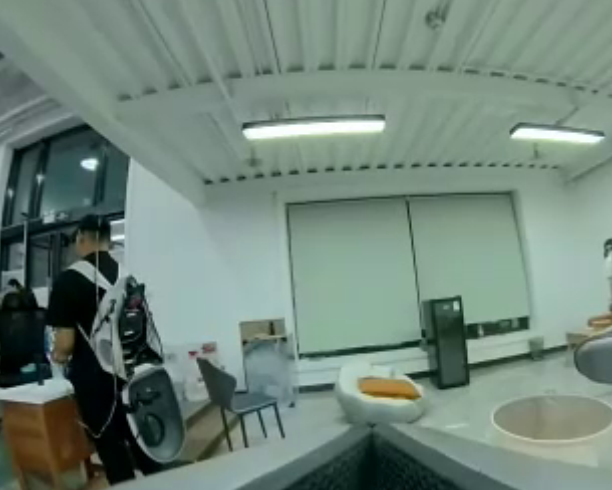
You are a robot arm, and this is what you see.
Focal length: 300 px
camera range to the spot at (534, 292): 366.6 cm.
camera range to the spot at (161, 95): 241.5 cm.
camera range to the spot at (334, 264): 425.4 cm.
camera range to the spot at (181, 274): 427.0 cm.
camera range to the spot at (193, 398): 316.9 cm.
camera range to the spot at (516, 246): 400.3 cm.
